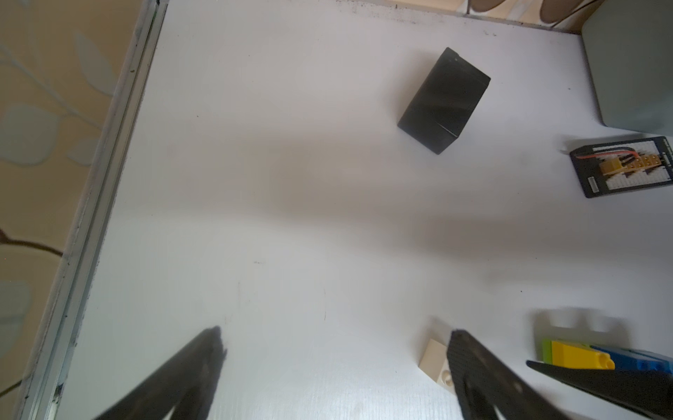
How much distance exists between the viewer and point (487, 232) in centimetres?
29.5

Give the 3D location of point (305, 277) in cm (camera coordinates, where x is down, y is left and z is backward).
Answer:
(7.2, 3.3, -26.1)

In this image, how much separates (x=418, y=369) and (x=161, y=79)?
1.463 ft

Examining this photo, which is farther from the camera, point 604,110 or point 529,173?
point 604,110

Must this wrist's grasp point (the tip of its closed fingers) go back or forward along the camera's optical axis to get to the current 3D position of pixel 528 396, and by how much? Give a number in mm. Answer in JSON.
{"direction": "back", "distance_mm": 34}

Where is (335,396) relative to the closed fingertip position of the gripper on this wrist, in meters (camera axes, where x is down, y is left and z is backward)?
(0.128, 0.000, -0.142)

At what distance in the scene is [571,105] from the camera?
14.05 inches

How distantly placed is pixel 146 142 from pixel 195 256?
0.473 feet

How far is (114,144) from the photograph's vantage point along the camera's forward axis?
12.39 inches

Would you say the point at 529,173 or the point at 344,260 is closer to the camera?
the point at 344,260

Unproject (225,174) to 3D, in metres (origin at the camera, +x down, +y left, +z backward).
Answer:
(-0.038, 0.130, -0.279)

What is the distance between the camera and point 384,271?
0.889 ft

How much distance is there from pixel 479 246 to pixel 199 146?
0.361 metres

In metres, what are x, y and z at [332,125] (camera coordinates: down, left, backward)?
(-0.101, 0.004, -0.308)

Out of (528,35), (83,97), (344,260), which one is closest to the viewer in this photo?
(344,260)

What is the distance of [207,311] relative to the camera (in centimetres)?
24.4

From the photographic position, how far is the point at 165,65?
1.002 feet

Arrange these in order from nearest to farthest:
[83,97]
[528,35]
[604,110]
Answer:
[83,97], [604,110], [528,35]

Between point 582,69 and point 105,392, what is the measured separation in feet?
2.401

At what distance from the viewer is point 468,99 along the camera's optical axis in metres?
0.282

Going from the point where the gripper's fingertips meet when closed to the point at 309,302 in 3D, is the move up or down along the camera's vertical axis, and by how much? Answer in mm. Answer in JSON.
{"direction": "down", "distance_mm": 45}

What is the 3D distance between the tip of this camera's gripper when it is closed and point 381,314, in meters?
0.182

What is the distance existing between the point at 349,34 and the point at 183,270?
0.365 metres

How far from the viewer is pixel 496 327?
26.9 cm

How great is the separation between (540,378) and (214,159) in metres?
0.440

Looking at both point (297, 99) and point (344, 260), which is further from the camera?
point (297, 99)

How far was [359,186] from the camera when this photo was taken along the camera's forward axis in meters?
0.292
